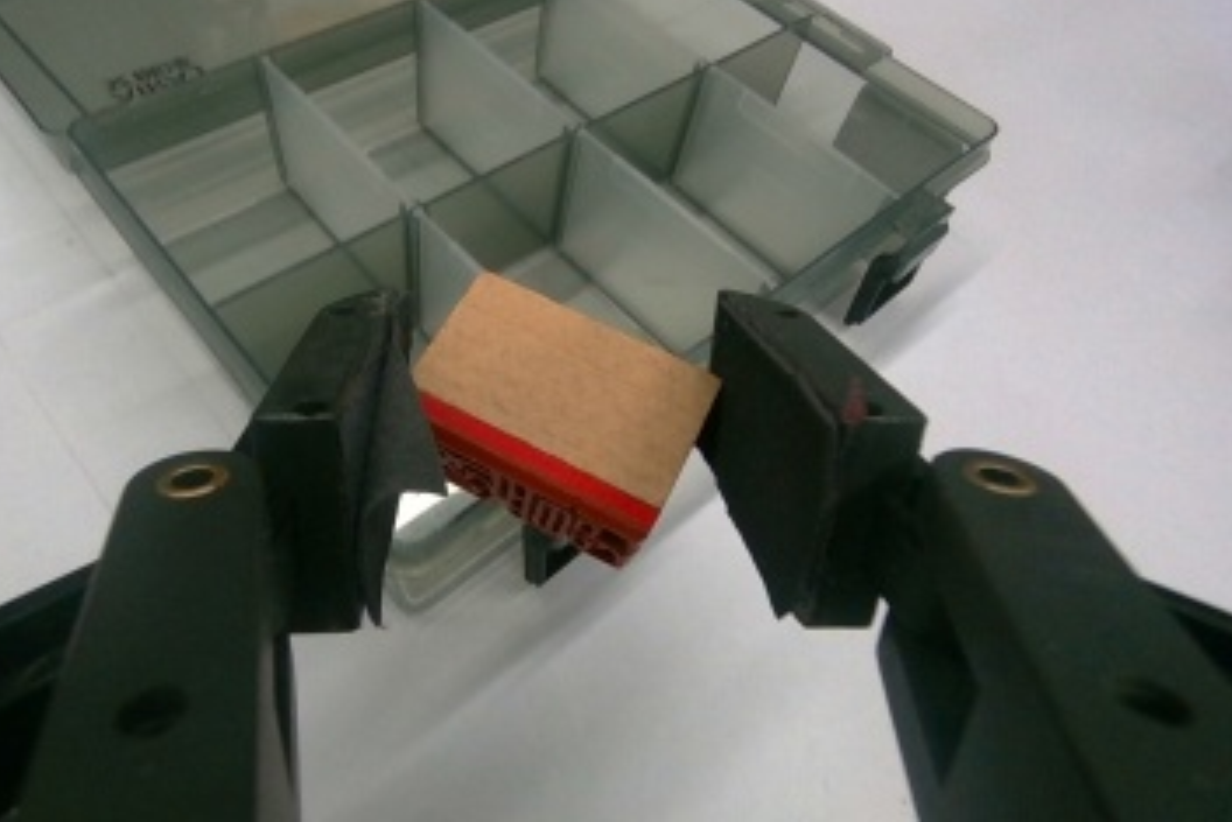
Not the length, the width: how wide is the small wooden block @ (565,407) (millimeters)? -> I'd put it at 36 mm.
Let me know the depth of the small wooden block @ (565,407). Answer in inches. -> Roughly 4.0 in from the viewpoint.
